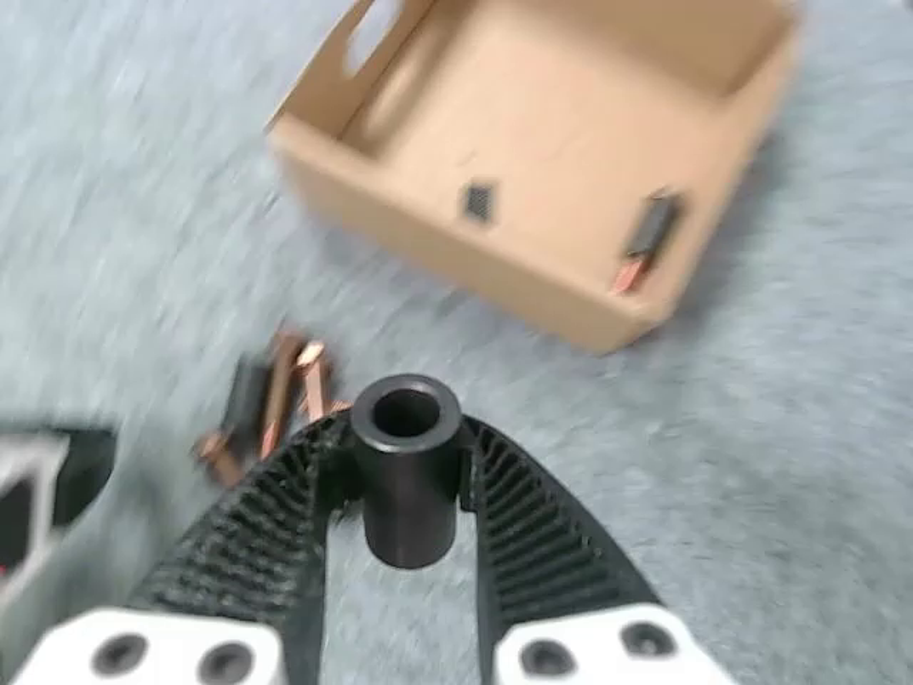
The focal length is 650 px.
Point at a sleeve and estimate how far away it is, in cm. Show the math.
Location: (410, 500)
Edges: (355, 474), (462, 469)
Apparent span = √((462 - 355)² + (474 - 469)²) = 107 px
Real span ≈ 2.0 cm
Distance = focal length × real span / apparent span = 650 × 2.0 / 107 = 12.1 cm
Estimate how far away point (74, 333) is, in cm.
32.2
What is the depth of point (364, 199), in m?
0.286
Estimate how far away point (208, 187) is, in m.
0.343
